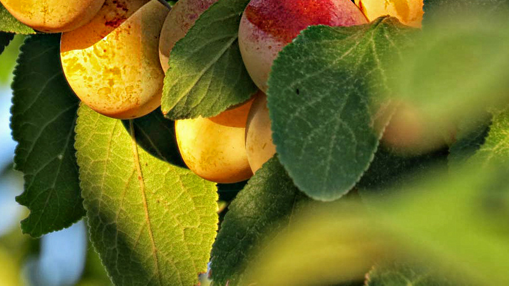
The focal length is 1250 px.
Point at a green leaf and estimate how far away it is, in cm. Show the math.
Pixel: (44, 138)
Opposite edges: (38, 36), (52, 230)
Span in the image = sqrt((52 - 38)**2 + (230 - 36)**2) = 195 px
Physical span ~ 5.3 cm
Distance from the camera = focal length * physical span / span in the image = 1250 * 5.3 / 195 = 34.0 cm
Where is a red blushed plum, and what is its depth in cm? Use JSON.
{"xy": [117, 55], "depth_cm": 30.3}
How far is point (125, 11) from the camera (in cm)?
30.9
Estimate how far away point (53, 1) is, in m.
0.294
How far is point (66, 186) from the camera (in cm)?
34.2
